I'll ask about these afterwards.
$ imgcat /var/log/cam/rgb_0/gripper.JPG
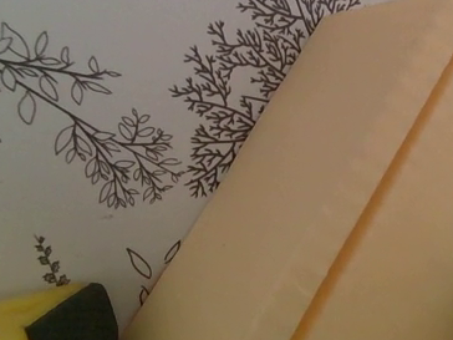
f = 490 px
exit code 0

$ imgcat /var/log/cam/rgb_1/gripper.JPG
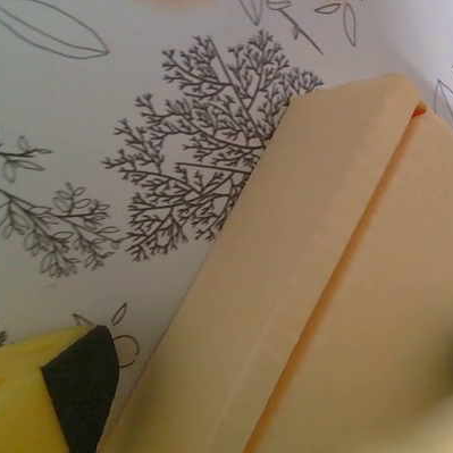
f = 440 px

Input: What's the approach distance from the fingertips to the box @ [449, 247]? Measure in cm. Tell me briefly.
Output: Close to 0.5 centimetres.
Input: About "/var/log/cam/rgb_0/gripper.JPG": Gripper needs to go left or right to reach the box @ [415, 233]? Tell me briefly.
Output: Right, that's it.
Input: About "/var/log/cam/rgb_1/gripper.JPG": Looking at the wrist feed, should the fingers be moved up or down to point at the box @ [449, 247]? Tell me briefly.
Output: Should be up.
